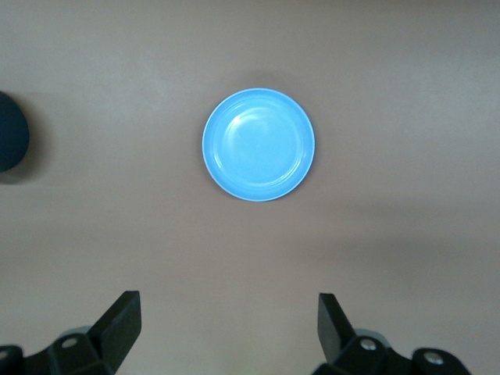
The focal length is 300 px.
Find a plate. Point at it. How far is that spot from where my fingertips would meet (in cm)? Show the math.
Where the fingertips would meet: at (232, 298), depth: about 16.4 cm
Plate: at (258, 144), depth: about 54.9 cm
Ahead = object depth - fingertip depth = 54.9 - 16.4 = 38.5 cm
Right of the fingertips: about 2.2 cm
Down from the fingertips: about -14.1 cm
Straight-line distance = sqrt(ahead^2 + right^2 + down^2) = sqrt(38.5^2 + 2.2^2 + (-14.1)^2) = 41.1 cm
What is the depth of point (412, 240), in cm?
57.7
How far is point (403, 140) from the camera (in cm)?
54.6
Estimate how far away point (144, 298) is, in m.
0.63
